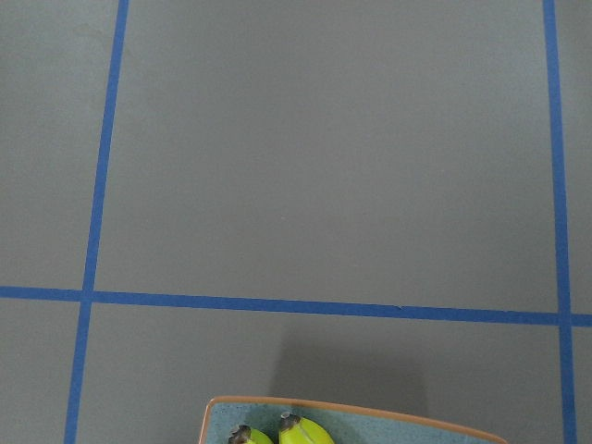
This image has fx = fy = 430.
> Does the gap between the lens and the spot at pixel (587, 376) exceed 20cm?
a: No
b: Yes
b
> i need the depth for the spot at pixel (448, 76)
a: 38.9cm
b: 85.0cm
a
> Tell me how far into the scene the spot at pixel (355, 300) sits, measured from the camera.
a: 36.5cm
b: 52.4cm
a
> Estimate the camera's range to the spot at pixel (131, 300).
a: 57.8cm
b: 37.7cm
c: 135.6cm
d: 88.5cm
b
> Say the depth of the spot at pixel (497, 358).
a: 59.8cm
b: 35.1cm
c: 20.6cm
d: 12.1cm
b
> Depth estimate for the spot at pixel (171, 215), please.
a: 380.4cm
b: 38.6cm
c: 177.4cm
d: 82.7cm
b
